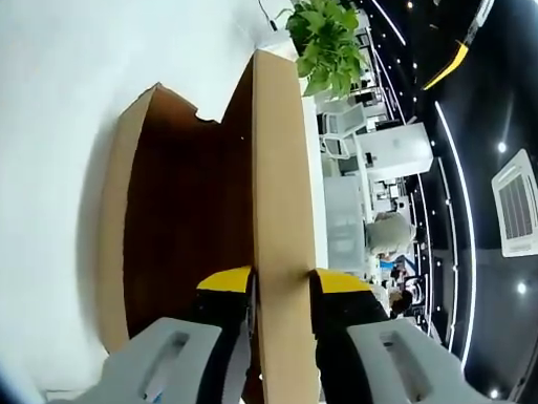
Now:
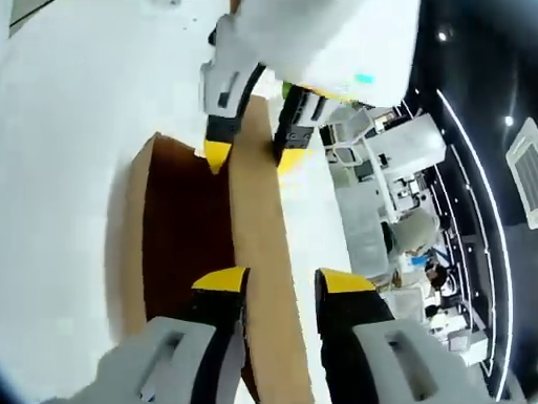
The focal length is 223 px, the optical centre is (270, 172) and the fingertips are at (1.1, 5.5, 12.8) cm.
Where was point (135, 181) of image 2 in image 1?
[125, 136]
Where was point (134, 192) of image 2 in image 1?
[121, 150]
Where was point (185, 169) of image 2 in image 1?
[182, 131]
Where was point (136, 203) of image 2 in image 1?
[122, 164]
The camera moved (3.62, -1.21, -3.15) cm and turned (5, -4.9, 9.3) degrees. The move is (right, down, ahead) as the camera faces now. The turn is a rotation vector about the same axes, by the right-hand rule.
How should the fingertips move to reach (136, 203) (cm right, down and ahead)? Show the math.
In image 1: (122, 164)
Lens distortion: too large to triangulate
Depth ~ 22.7 cm
Right of the camera ~ -15.8 cm
Down from the camera ~ 3.6 cm
Offset = (right, down, depth) - fingertips = (-15.8, 3.6, 22.7) - (1.1, 5.5, 12.8) = (-16.9, -1.9, 9.9) cm
Between the fingers? no
